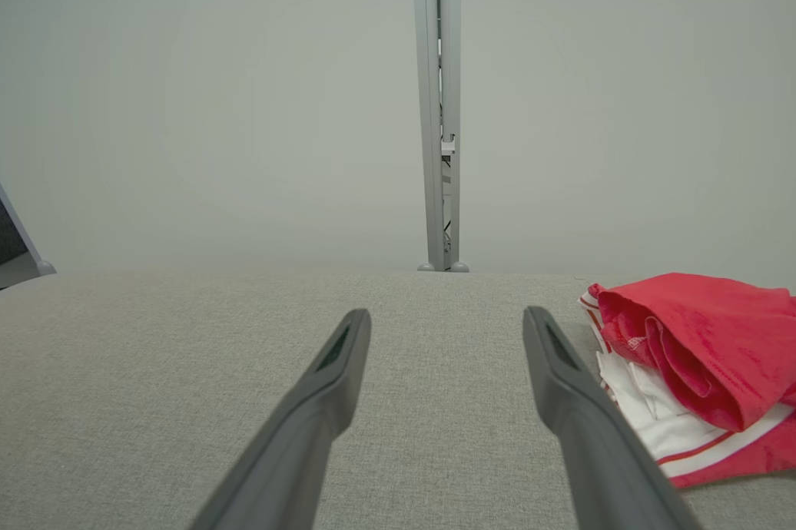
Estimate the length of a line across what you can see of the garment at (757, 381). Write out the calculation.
True span ≈ 13.4 cm
Edges: (753, 287), (762, 472)
Apparent span = sqrt((762 - 753)^2 + (472 - 287)^2) = 185 px
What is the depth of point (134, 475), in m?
0.25
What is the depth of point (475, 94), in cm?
66.7
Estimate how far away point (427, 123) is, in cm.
69.6
